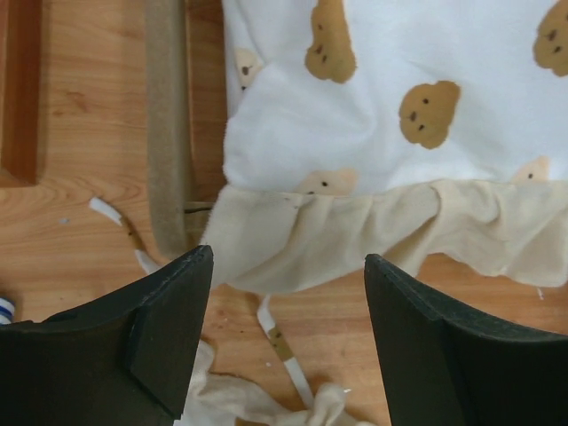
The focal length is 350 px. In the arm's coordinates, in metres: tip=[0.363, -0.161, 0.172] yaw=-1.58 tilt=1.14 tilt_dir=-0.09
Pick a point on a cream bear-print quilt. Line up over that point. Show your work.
Cream bear-print quilt: pixel (393, 124)
Spot straight below the gripper: (274, 270)
Gap right in the picture ≈ 0.053 m
Gap up in the picture ≈ 0.070 m
Picture right, in the arm's axes = (cos(yaw), sin(yaw)) = (cos(-1.58), sin(-1.58)) = (-0.009, -1.000)
Picture up, in the arm's axes = (-sin(yaw), cos(yaw)) = (1.000, -0.009)
Move = gap right × picture right + gap up × picture up = 0.053 × (-0.009, -1.000) + 0.070 × (1.000, -0.009) = (0.070, -0.054) m
Target = tip + move = (0.363, -0.161) + (0.070, -0.054) = (0.433, -0.215) m
Distance to move = √(0.070² + (-0.054)²) = 0.088 m
Lined up to begin with (within 0.02 m)? 0.088 ≥ 0.02, so no
